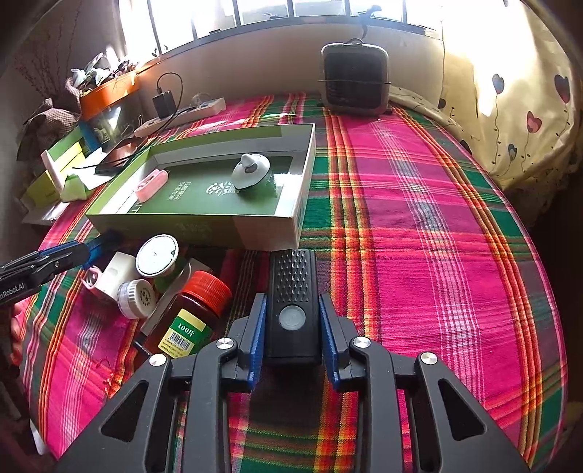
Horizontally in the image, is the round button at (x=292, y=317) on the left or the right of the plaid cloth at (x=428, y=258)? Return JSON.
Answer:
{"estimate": "left"}
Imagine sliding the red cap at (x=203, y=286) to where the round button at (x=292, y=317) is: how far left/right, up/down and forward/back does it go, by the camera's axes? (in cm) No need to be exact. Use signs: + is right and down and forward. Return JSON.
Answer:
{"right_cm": 5, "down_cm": 1, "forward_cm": -1}
